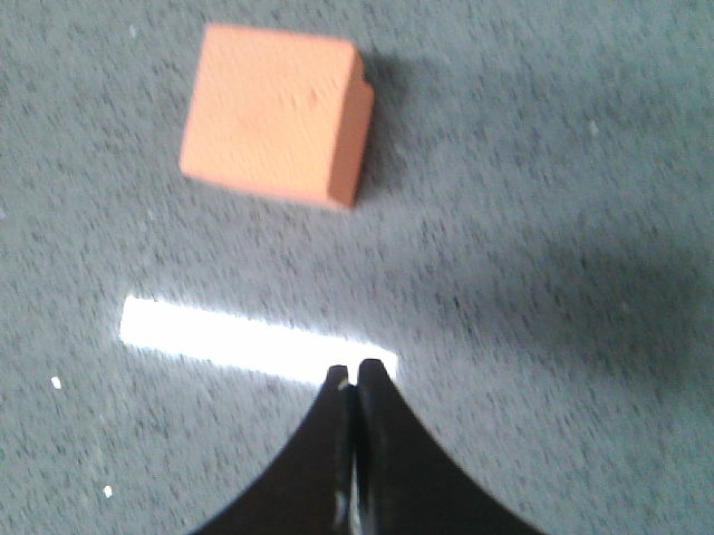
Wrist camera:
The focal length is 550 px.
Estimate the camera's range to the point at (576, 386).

25.2 centimeters.

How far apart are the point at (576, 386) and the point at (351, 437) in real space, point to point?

19.6 centimeters.

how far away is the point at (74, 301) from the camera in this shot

28.7 centimeters.

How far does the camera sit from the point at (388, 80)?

26.6 centimeters.

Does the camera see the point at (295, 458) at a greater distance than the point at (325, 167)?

No.

